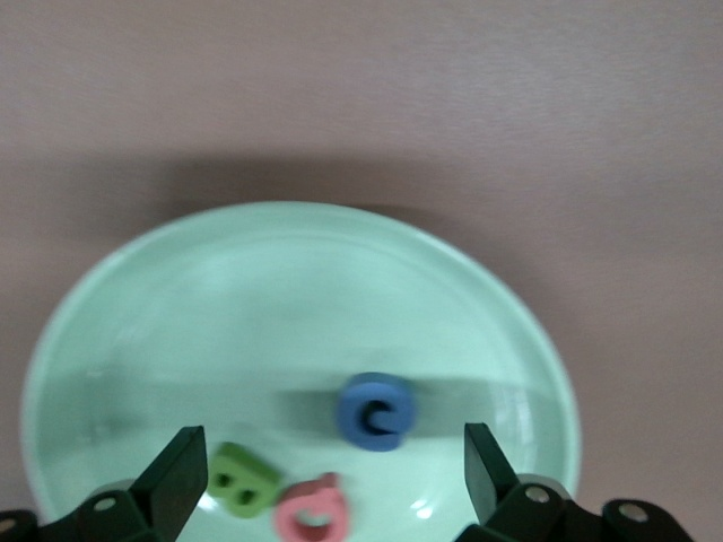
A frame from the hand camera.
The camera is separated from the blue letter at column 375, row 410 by 16.9 centimetres.
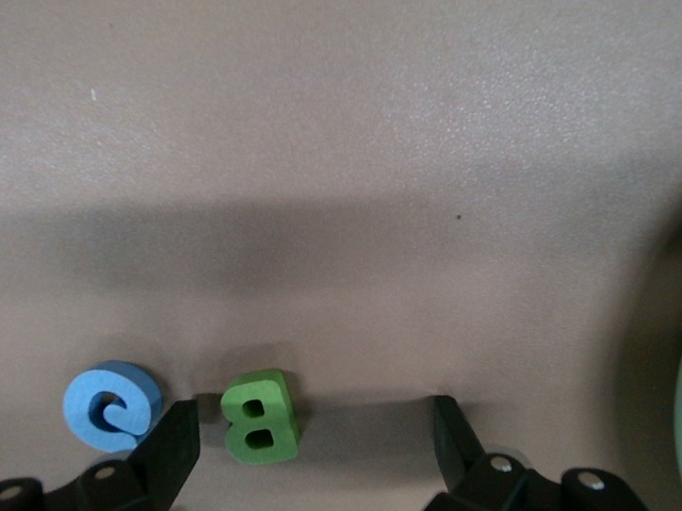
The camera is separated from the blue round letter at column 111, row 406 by 14.4 centimetres.
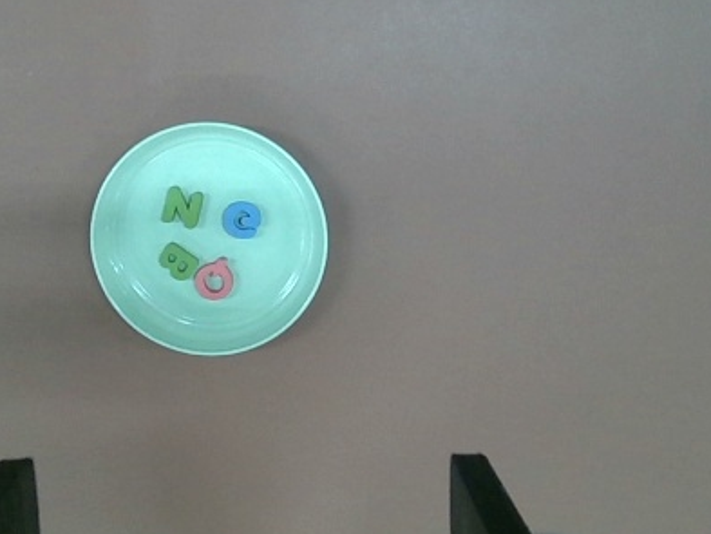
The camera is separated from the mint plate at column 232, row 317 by 60.8 centimetres.
